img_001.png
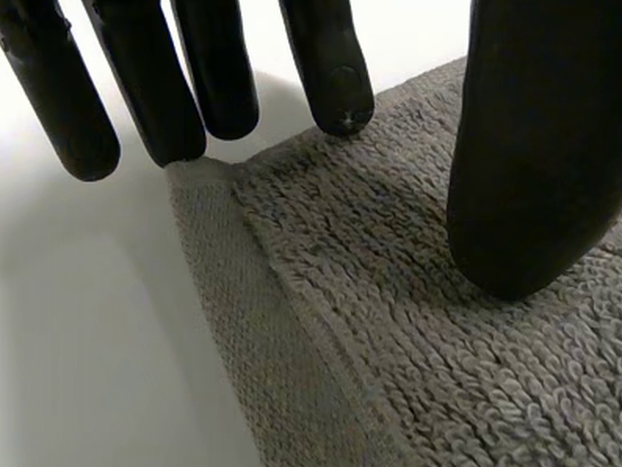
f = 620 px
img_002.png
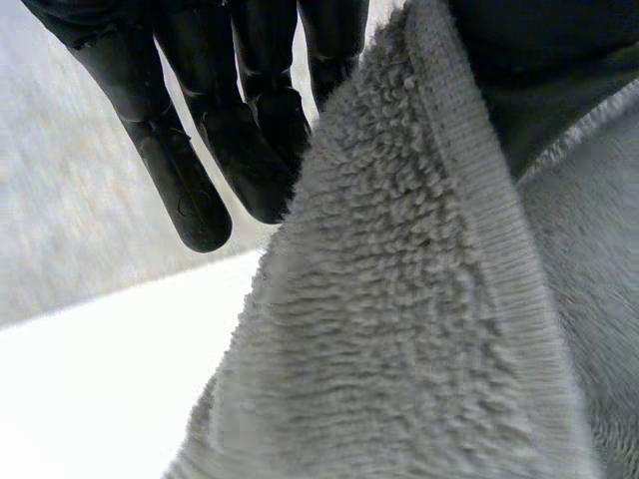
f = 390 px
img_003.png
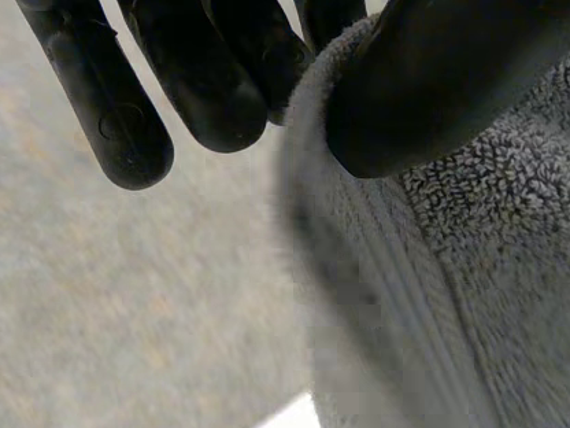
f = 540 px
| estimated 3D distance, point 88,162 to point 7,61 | 15 cm |
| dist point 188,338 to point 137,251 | 12 cm |
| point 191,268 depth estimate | 68 cm |
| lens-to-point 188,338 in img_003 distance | 68 cm |
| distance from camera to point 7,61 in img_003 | 63 cm |
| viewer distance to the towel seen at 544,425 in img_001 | 12 cm |
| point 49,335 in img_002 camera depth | 50 cm |
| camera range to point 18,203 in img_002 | 50 cm |
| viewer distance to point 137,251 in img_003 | 66 cm |
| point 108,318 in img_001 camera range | 19 cm |
